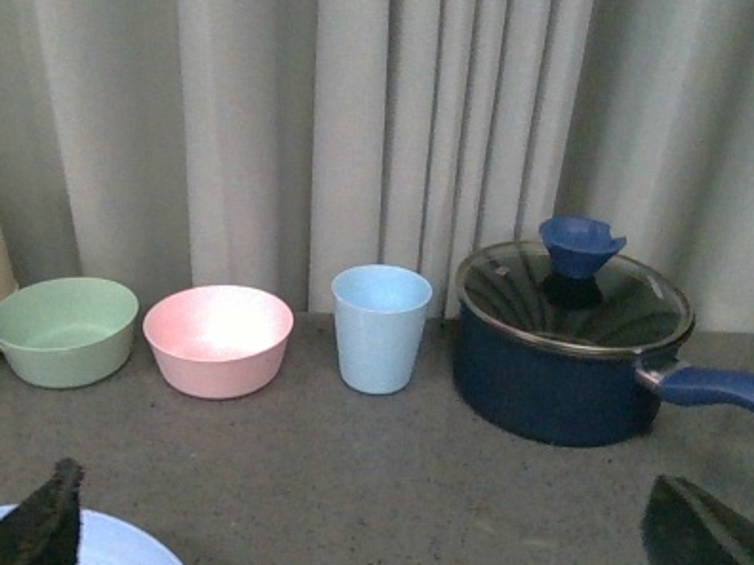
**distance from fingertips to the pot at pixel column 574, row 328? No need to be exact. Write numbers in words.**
Forty-five centimetres.

